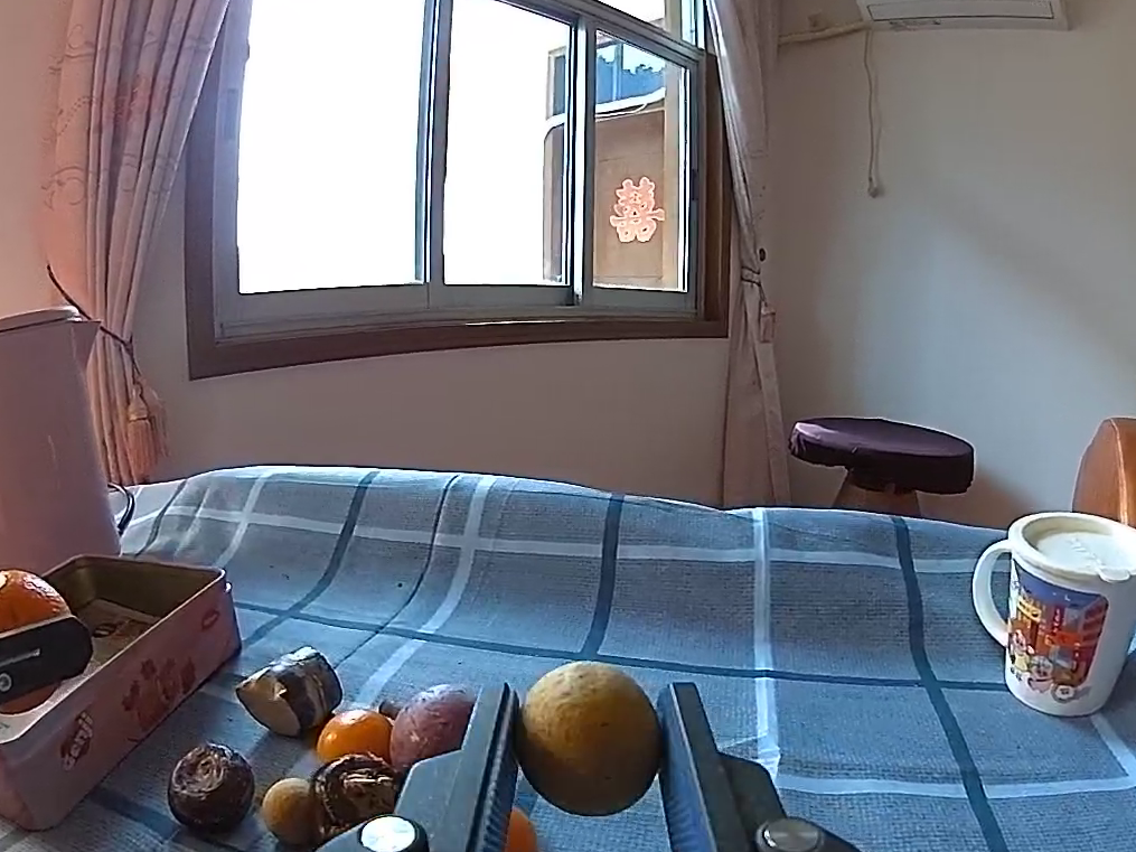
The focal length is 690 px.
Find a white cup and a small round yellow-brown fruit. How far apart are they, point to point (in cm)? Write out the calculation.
White cup: at (1079, 570), depth ≈ 29.0 cm
Small round yellow-brown fruit: at (588, 732), depth ≈ 10.5 cm
Gap across the image ≈ 26.0 cm
Depth gap = 29.0 - 10.5 = 18.5 cm
Distance = sqrt(gap across the image^2 + depth gap^2) = sqrt(26.0^2 + 18.5^2) = 31.9 cm
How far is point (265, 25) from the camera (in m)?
1.085
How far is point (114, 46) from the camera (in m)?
0.747
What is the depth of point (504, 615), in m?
0.456
